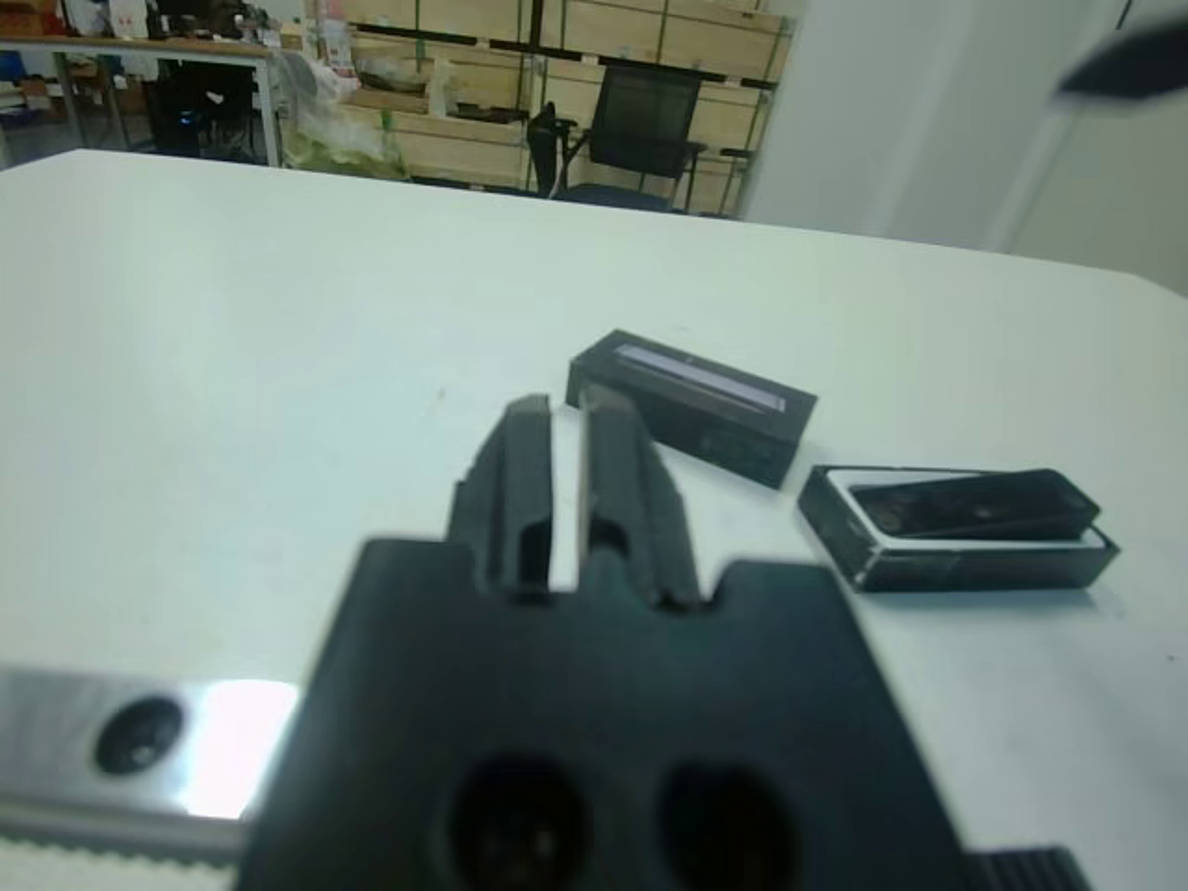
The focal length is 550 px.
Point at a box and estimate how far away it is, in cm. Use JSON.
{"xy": [732, 418], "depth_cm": 24.3}
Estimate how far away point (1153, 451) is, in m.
0.33
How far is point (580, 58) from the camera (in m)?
2.49
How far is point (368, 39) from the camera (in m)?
2.56
